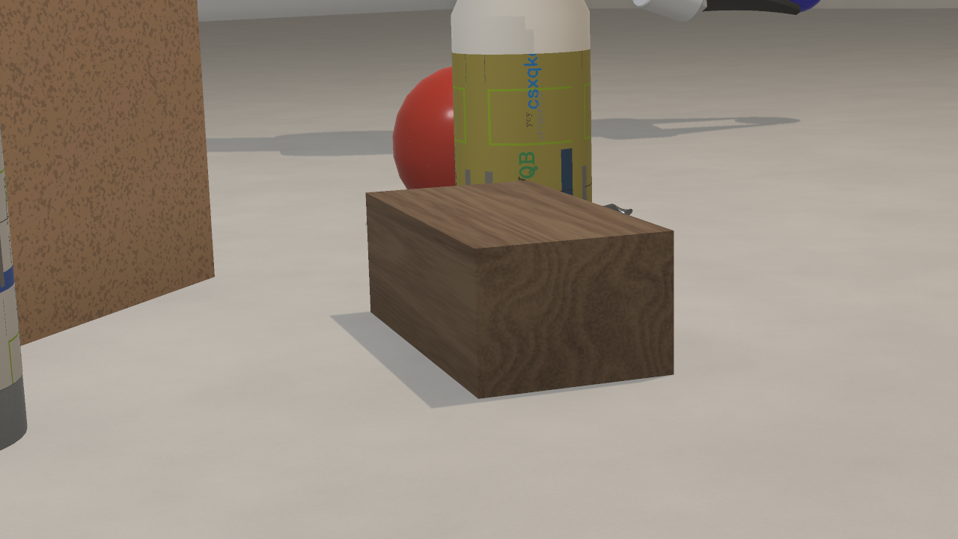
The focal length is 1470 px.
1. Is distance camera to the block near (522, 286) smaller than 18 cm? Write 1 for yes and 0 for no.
0
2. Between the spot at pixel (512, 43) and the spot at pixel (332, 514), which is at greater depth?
spot at pixel (512, 43)
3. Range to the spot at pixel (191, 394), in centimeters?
40.8
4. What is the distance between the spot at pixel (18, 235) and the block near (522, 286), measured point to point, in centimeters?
17.3
